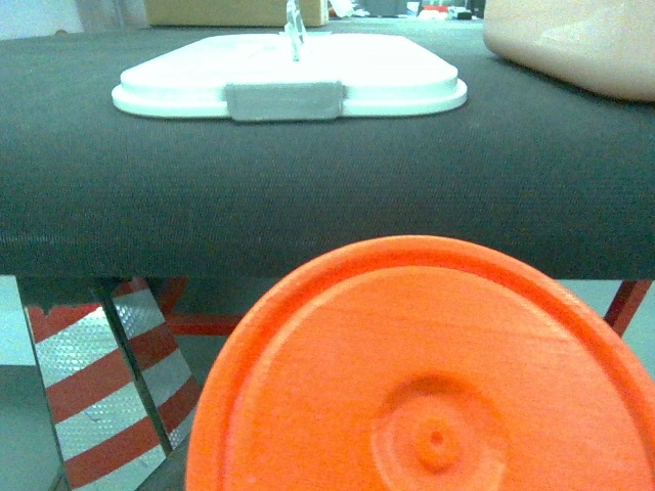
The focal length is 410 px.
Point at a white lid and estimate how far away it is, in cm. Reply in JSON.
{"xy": [244, 77], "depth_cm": 22.1}
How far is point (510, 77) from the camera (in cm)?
34.3
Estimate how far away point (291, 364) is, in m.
0.07
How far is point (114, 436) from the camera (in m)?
0.62
